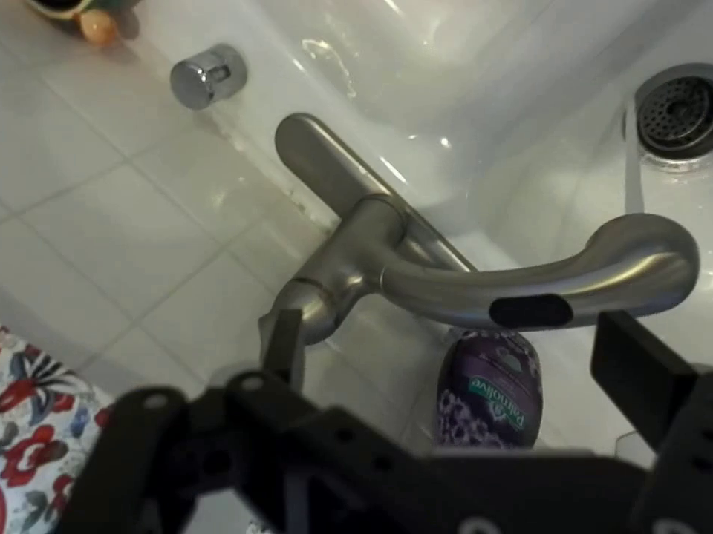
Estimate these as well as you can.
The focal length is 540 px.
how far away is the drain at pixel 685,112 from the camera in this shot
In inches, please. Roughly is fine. 22in
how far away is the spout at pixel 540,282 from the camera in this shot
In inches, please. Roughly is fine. 11in
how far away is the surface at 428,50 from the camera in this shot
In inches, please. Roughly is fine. 24in
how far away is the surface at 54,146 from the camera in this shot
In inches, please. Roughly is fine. 16in
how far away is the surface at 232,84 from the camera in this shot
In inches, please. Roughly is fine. 19in
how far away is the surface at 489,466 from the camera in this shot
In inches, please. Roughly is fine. 4in
